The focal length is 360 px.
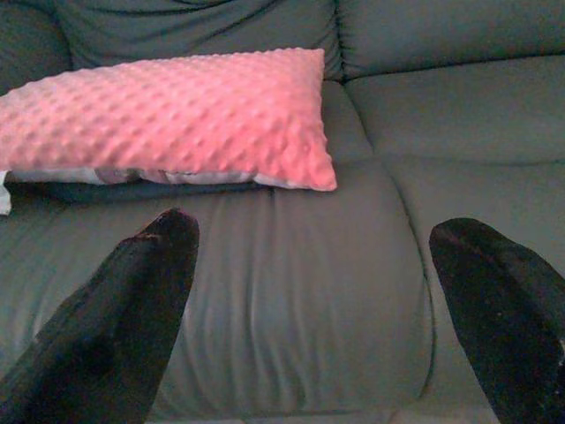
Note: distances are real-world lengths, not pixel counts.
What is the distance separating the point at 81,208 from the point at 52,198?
48 millimetres

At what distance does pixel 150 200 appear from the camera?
1.226 ft

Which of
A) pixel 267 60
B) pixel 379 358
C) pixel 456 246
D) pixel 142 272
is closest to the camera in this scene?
pixel 142 272

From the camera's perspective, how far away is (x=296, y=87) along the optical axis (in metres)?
0.360

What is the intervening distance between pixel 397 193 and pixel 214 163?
180mm

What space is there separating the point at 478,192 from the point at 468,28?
1.220 feet

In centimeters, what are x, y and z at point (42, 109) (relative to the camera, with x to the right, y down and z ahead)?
(-24.1, -9.9, 36.0)

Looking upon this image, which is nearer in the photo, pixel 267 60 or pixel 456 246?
pixel 456 246

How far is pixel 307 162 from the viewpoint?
0.335m

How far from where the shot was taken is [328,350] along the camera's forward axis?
0.275 metres

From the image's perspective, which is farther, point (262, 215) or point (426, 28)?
point (426, 28)

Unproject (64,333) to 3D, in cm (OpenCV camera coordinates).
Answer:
(-3.4, 2.0, 5.6)

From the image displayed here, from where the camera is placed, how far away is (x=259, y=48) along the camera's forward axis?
58.3 cm

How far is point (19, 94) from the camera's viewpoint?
388 millimetres

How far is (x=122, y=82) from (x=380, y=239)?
0.303m

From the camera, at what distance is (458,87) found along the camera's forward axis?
0.527 metres

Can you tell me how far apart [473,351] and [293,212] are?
254 millimetres

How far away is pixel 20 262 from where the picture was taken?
1.041ft

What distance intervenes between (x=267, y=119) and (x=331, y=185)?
85 millimetres

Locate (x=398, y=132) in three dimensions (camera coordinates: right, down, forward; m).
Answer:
(0.148, -0.094, 0.455)

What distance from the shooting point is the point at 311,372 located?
281mm

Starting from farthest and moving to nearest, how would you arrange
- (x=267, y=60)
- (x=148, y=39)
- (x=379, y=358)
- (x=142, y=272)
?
(x=148, y=39), (x=267, y=60), (x=379, y=358), (x=142, y=272)

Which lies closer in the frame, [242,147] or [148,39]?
[242,147]
